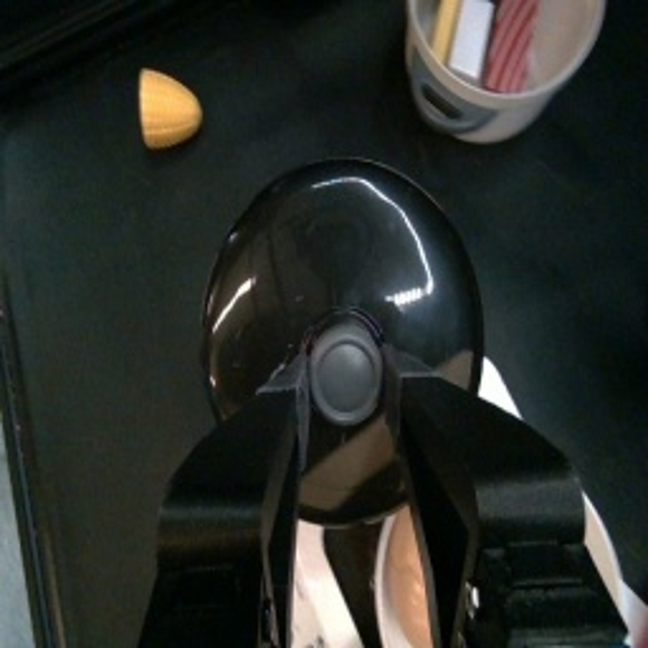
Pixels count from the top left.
Quick one: the surface at (125,44) nearer the lens than the surface at (62,461)? (Y/N) Answer: N.
I wonder if the surface at (92,494) is further away from the camera than the surface at (451,588). (Y/N) Answer: Y.
Give me the depth of the surface at (153,360). [millimeters] Answer: Close to 314 mm.
Depth of the surface at (115,350) from the viewer in millimeters? Answer: I'd estimate 317 mm.
